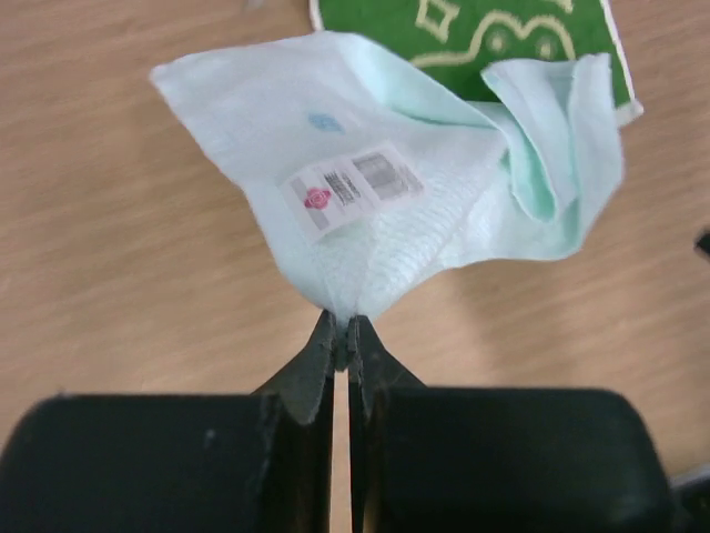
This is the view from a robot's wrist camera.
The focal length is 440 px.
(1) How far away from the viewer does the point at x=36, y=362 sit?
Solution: 34.2 centimetres.
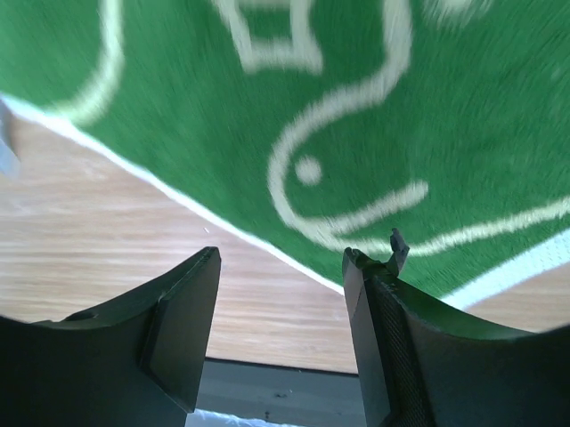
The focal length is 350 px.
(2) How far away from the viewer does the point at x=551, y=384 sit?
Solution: 3.9 centimetres.
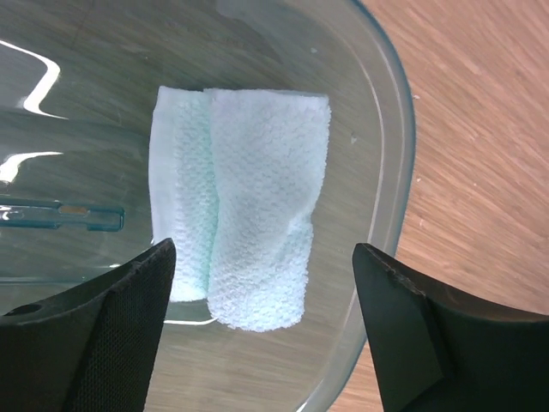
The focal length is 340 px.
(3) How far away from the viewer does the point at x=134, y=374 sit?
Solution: 10.2 centimetres.
